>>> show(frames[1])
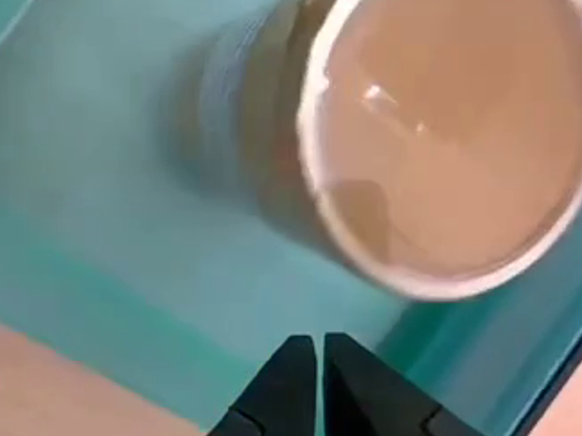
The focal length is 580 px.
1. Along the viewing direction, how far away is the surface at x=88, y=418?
19.3 centimeters
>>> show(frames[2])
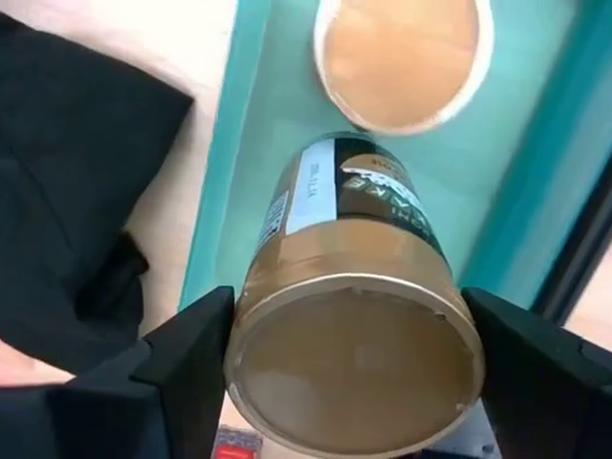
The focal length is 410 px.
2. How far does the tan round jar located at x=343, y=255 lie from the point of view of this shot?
8.5 centimeters
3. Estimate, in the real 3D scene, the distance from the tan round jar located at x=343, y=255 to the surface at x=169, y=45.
20.3 centimeters
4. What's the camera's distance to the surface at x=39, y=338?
26.3 centimeters
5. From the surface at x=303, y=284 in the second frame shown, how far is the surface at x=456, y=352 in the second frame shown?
3.6 centimeters
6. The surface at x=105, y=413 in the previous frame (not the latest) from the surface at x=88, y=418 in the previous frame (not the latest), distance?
0.6 centimeters
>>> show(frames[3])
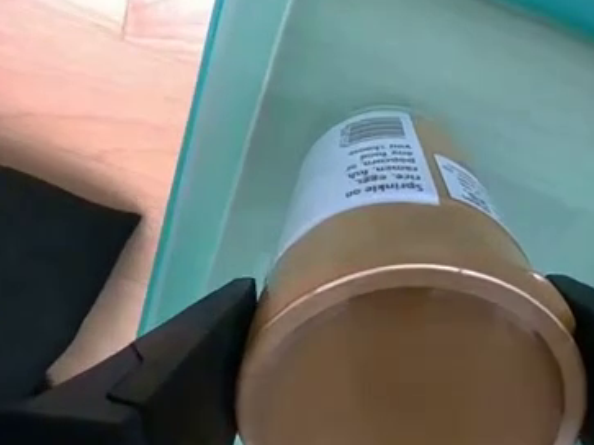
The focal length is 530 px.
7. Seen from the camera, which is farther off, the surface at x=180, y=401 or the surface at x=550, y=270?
The surface at x=550, y=270
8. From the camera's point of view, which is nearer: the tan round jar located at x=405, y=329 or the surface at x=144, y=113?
The tan round jar located at x=405, y=329
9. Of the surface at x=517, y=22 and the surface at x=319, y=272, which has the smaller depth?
The surface at x=319, y=272
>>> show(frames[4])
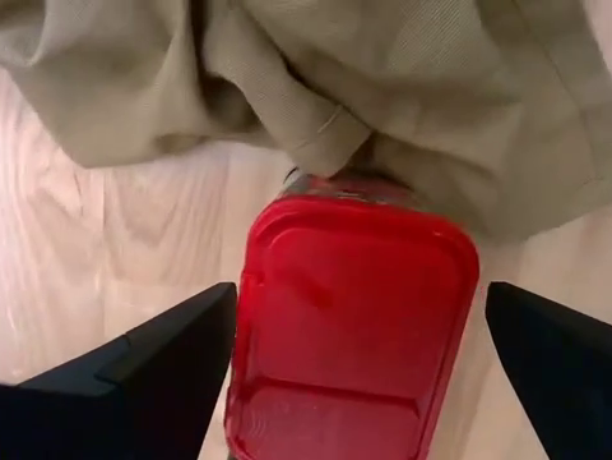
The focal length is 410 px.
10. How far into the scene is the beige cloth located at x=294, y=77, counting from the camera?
10.7 centimeters
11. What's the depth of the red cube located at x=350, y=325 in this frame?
8.0 centimeters
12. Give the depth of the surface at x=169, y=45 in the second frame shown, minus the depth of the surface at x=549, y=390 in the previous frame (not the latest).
14.6 centimeters
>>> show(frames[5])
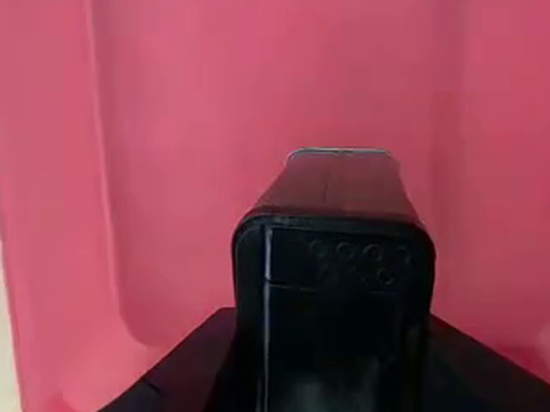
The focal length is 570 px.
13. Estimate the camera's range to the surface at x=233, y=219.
20.3 centimeters
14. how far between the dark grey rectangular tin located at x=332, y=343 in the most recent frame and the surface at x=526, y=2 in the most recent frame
15.9 centimeters
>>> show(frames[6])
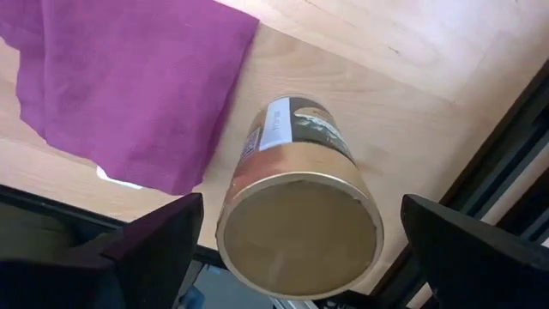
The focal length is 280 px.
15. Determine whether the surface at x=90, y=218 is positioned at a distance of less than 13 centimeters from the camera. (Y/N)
N
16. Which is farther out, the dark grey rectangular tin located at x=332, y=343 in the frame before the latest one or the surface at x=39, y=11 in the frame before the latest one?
The surface at x=39, y=11 in the frame before the latest one
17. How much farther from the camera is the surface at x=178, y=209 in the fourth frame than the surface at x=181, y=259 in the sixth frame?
7.5 centimeters
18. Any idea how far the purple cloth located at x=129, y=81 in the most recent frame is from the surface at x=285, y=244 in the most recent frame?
12.5 centimeters
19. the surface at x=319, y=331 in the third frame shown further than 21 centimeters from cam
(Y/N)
N
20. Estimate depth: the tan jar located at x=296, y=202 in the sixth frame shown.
9.0 centimeters
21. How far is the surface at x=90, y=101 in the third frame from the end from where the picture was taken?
11.9 centimeters
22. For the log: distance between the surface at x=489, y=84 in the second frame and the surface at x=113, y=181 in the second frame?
22.0 centimeters
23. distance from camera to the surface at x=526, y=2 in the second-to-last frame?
19.3 centimeters
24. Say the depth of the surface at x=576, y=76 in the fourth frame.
11.8 centimeters
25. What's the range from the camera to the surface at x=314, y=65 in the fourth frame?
10.0 centimeters
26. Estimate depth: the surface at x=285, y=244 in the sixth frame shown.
9.8 centimeters
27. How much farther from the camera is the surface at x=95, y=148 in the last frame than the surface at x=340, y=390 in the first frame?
8.5 centimeters
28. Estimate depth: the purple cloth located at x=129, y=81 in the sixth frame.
15.3 centimeters
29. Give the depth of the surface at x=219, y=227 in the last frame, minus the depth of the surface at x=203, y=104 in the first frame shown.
-9.7 centimeters
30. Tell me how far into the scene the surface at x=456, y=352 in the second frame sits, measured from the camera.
8.7 centimeters
